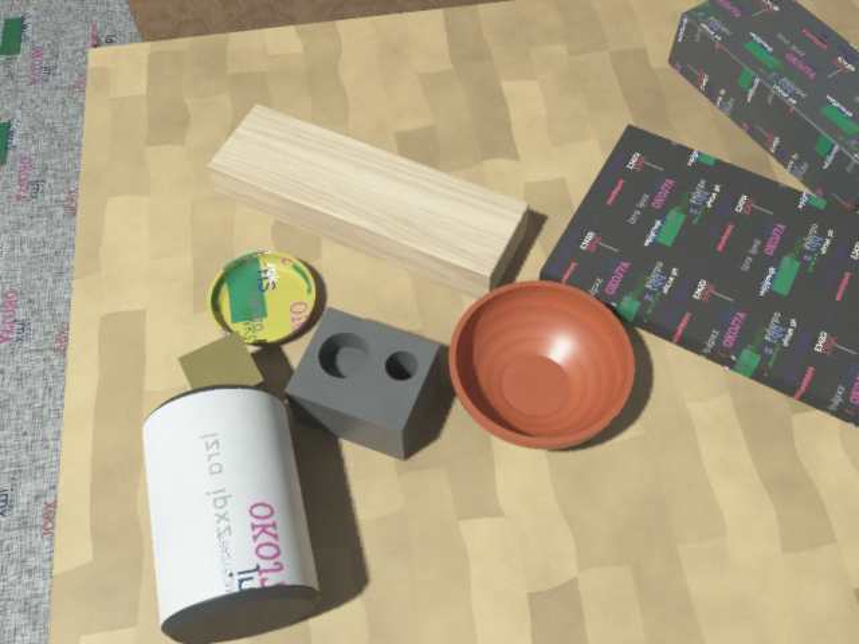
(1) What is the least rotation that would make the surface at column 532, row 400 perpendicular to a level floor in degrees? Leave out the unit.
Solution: 90
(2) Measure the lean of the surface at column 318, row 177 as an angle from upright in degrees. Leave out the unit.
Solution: 90
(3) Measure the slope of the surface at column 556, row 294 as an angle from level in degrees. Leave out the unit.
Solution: 79
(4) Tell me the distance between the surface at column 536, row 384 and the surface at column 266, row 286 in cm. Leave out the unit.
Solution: 17.9
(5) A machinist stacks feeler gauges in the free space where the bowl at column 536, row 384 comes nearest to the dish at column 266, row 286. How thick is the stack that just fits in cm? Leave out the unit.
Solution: 9.2
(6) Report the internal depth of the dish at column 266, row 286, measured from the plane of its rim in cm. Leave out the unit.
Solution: 0.9
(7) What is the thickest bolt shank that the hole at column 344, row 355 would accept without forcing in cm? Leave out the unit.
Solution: 2.8
